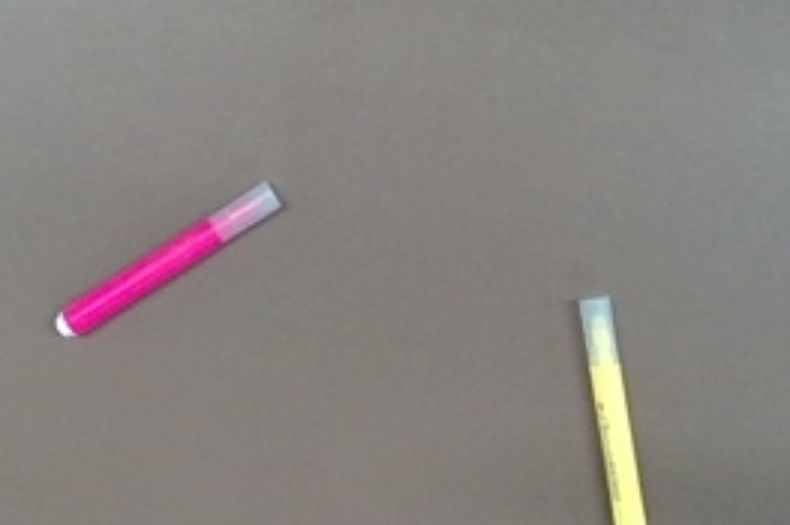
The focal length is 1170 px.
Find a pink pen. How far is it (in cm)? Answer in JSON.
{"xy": [220, 229], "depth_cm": 59.8}
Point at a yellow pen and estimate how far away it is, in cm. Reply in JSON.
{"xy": [596, 313], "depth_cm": 60.3}
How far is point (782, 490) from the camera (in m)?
0.616
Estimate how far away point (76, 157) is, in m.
0.603
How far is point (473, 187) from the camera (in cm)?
59.9
